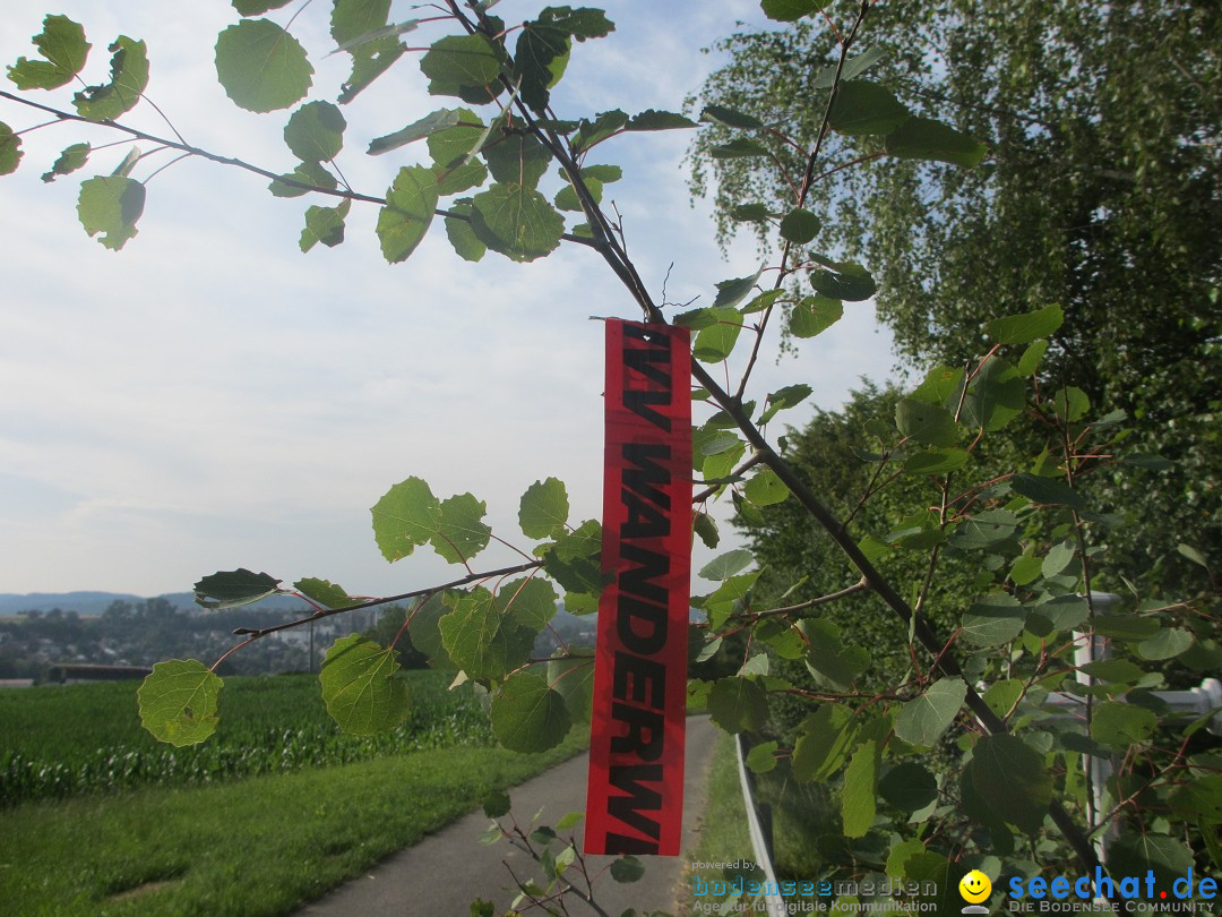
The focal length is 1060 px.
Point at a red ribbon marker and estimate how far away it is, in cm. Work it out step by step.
Location: (640, 596)
Edges: (633, 853), (647, 324)
Span in the image = √((647 − 633)² + (853 − 324)²) = 529 px
Real span ≈ 29.7 cm
Depth = focal length × real span ÷ span in the image = 1060 × 29.7 ÷ 529 = 59.5 cm
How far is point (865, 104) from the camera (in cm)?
62.6
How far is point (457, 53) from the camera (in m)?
0.587
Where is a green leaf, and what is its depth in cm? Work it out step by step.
Location: (363, 686)
Edges: (341, 637), (383, 731)
Span in the image = √((383 − 341)² + (731 − 637)²) = 103 px
Real span ≈ 6.0 cm
Depth = focal length × real span ÷ span in the image = 1060 × 6.0 ÷ 103 = 61.7 cm
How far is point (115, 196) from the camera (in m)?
0.663
